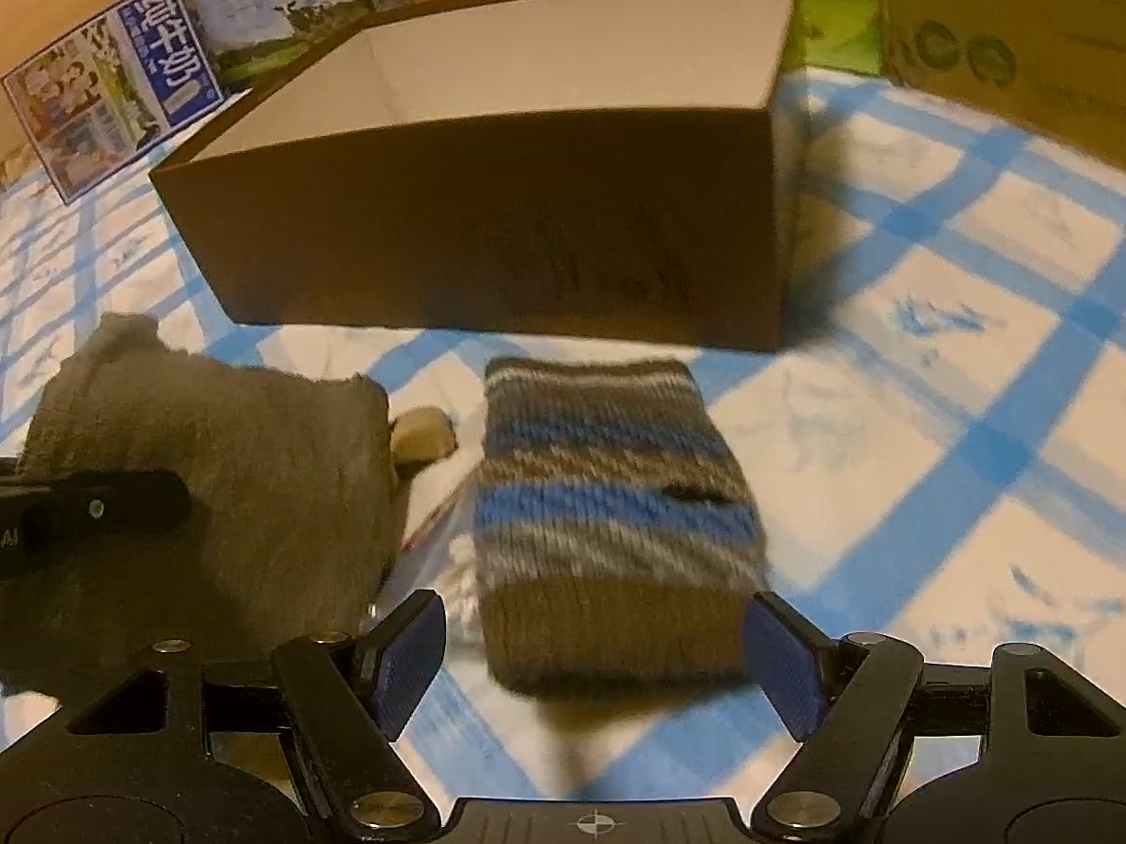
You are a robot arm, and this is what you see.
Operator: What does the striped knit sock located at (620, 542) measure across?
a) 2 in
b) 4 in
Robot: b
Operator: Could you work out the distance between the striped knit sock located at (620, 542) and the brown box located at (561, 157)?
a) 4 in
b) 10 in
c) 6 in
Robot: c
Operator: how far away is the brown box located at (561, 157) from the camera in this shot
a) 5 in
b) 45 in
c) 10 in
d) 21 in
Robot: c
